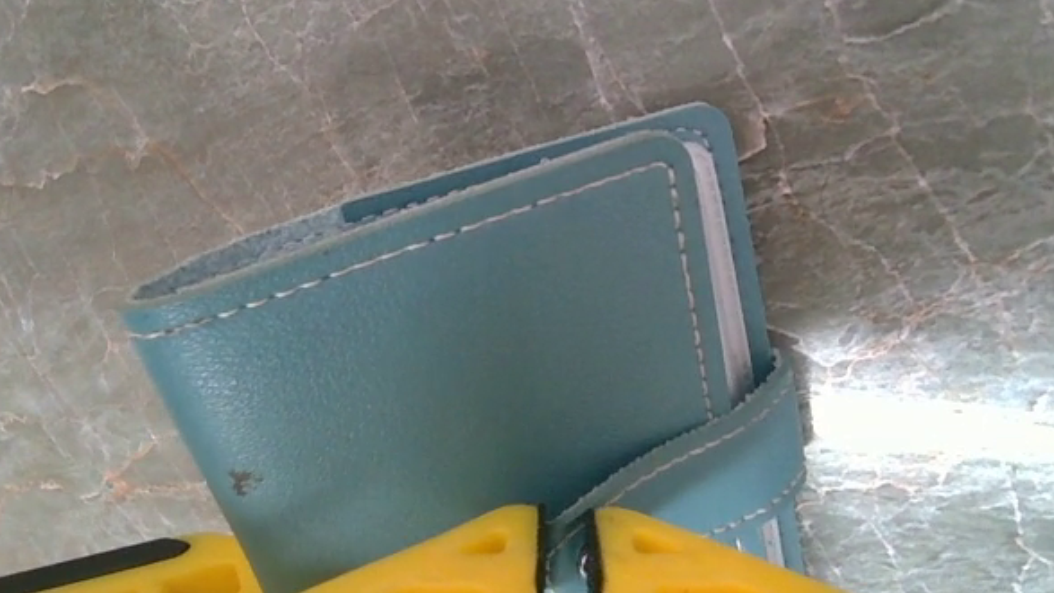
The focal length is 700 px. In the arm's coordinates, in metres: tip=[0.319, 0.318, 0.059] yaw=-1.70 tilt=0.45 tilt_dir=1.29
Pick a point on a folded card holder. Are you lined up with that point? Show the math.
Folded card holder: at (458, 371)
Where the gripper would land: (596, 506)
Error right in the image: about -0.016 m
Error up in the image: about 0.022 m
Image right, in the arm's axes = (cos(yaw), sin(yaw)) = (cos(-1.70), sin(-1.70)) = (-0.129, -0.992)
Image up, in the arm's axes = (-sin(yaw), cos(yaw)) = (0.992, -0.129)
Move = error right * image right + error up * image up = -0.016 * (-0.129, -0.992) + 0.022 * (0.992, -0.129) = (0.024, 0.013) m
Goal = tip + move = (0.319, 0.318) + (0.024, 0.013) = (0.343, 0.331) m
Distance to move = sqrt(0.024^2 + 0.013^2) = 0.027 m
Lined up (within 0.02 m)? 0.027 >= 0.02, so no
